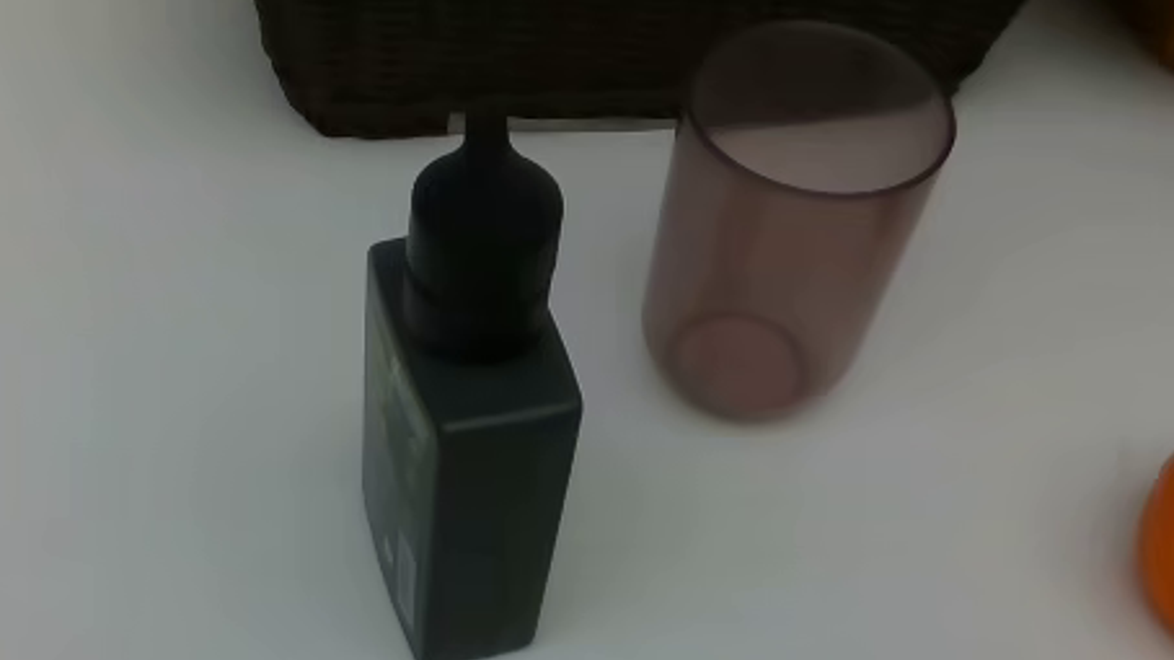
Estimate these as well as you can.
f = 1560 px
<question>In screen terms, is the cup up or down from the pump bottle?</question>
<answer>up</answer>
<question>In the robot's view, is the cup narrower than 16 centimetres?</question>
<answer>Yep.</answer>
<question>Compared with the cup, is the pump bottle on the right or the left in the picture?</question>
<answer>left</answer>
